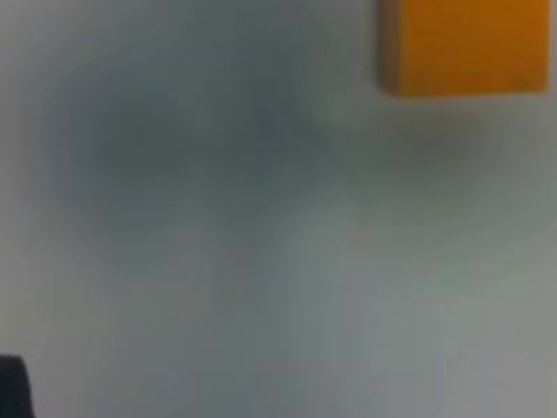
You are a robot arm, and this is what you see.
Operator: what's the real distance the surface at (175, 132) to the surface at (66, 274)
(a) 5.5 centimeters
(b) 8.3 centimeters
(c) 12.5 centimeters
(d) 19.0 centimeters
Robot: a
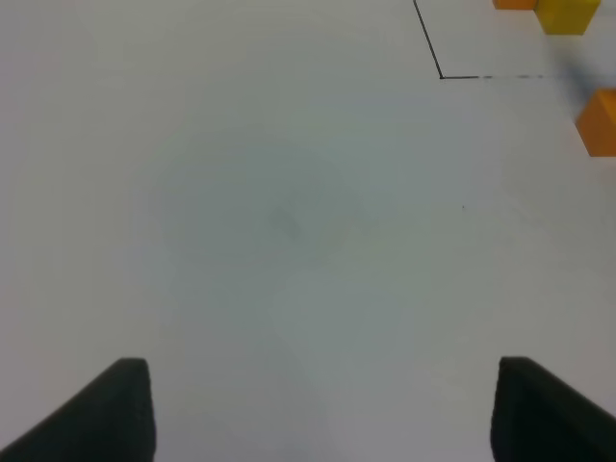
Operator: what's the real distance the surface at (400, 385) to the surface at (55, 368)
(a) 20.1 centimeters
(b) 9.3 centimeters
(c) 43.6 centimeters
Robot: a
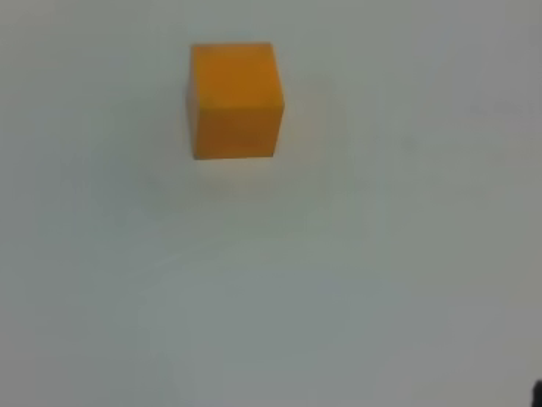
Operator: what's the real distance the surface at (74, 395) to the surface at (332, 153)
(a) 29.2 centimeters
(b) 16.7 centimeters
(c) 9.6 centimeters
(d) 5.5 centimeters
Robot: b
